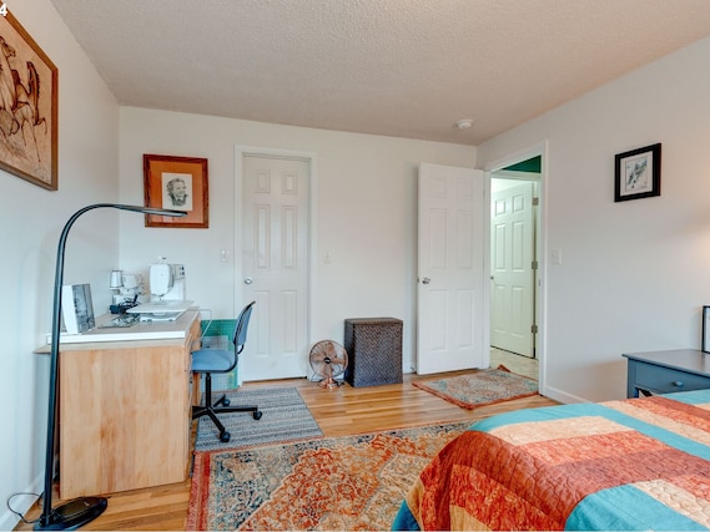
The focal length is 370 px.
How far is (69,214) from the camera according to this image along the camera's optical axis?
2.02 metres

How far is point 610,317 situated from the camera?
2563 millimetres

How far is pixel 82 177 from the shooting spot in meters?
2.21

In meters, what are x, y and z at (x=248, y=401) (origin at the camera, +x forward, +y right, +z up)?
(2.89, -0.83, -1.06)

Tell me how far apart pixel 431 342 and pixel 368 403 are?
1.00 m

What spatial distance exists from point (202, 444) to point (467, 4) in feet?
9.07

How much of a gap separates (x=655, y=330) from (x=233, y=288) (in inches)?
120

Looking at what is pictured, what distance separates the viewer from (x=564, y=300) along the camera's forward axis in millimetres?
2905

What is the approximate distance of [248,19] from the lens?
1.91 metres

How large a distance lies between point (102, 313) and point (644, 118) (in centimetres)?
371

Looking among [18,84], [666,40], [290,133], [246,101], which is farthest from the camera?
[290,133]

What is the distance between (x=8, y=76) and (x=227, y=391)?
2490 mm

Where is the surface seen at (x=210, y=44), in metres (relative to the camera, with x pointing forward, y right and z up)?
(2.13, -0.83, 1.27)

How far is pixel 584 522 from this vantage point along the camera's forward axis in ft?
2.21

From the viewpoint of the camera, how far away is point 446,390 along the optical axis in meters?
3.18

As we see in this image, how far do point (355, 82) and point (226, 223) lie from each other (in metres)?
1.59

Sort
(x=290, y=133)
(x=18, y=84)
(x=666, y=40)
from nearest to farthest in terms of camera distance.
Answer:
(x=18, y=84) < (x=666, y=40) < (x=290, y=133)

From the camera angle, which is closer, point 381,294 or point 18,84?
point 18,84

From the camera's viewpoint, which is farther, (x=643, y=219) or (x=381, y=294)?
(x=381, y=294)

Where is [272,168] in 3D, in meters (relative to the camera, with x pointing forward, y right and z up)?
(3.46, -0.77, 0.90)

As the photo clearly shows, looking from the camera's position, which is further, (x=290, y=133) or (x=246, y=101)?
(x=290, y=133)

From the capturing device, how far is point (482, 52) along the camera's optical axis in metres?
2.22

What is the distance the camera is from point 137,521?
1547 mm
